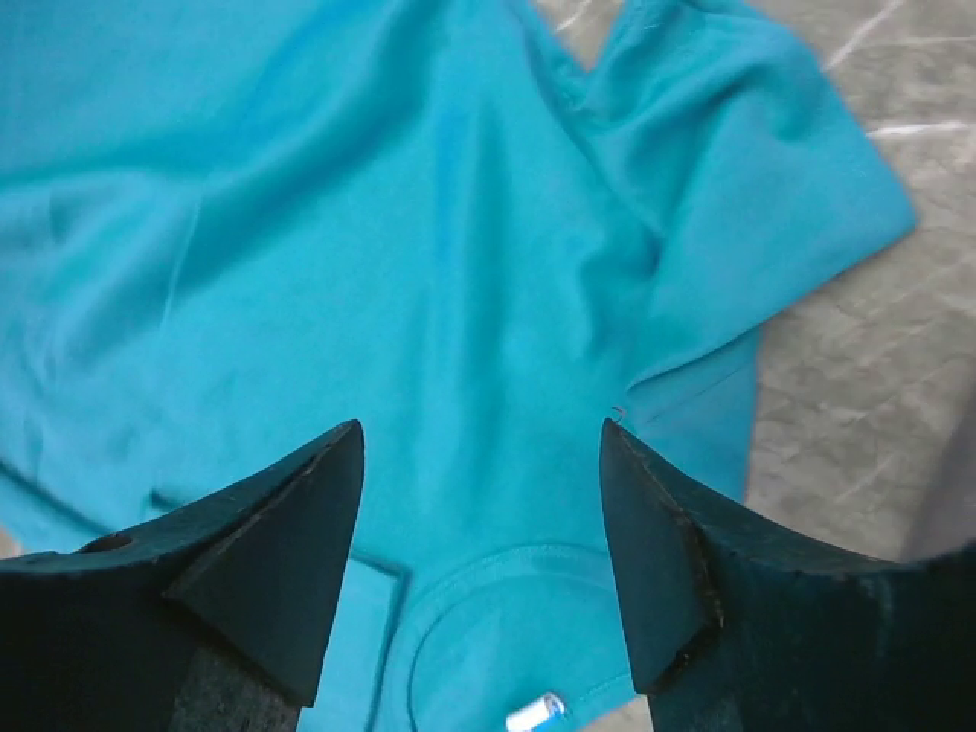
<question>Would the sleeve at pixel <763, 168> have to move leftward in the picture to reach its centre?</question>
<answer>Yes.</answer>
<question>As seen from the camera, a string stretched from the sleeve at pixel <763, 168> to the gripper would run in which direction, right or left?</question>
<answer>Left.</answer>
